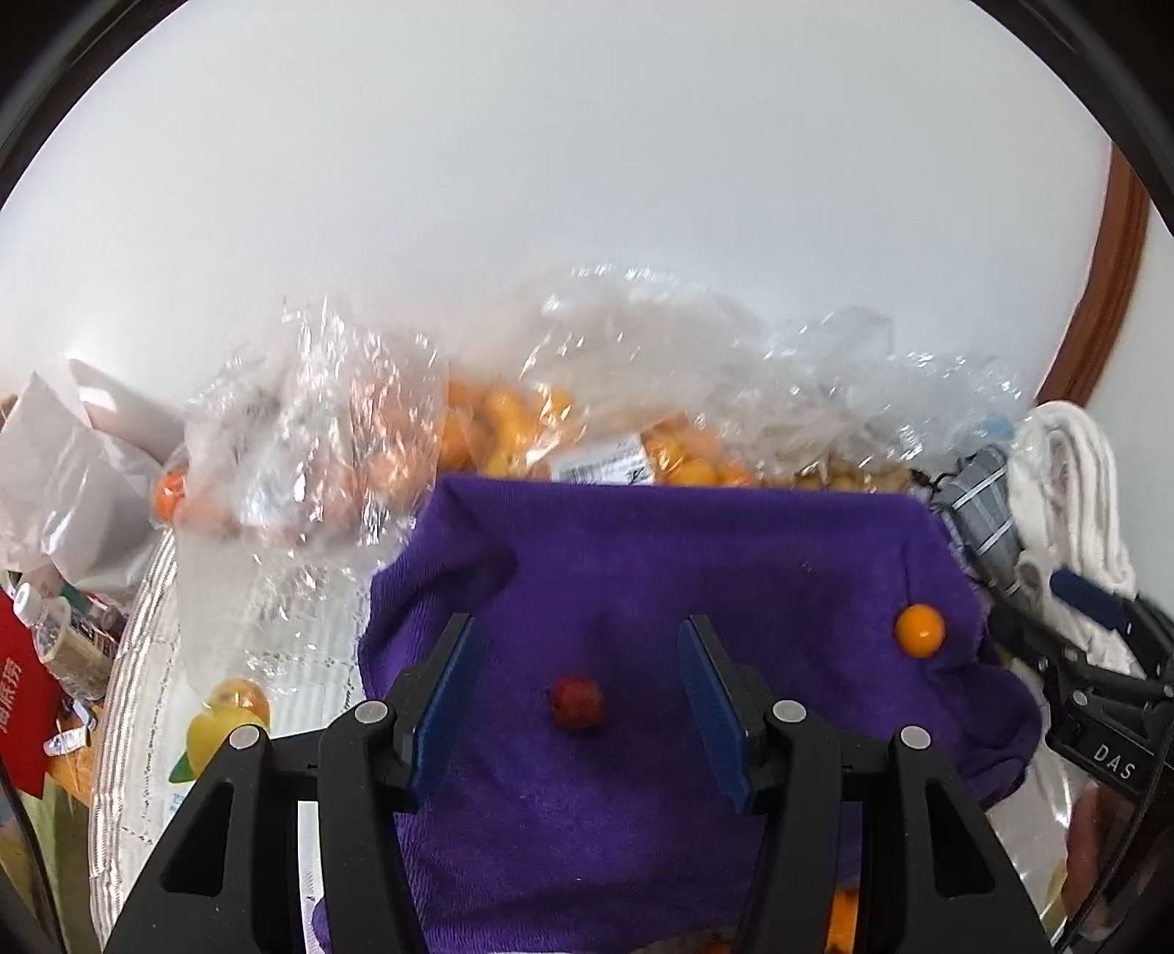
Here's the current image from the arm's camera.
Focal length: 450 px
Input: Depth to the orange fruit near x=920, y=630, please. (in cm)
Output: roughly 20.1 cm
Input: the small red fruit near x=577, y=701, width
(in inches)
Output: roughly 0.9 in
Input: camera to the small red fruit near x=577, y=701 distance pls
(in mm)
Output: roughly 171 mm
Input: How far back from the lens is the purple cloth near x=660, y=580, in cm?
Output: roughly 24.0 cm
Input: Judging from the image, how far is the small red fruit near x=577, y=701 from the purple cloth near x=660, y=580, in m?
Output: roughly 0.091 m
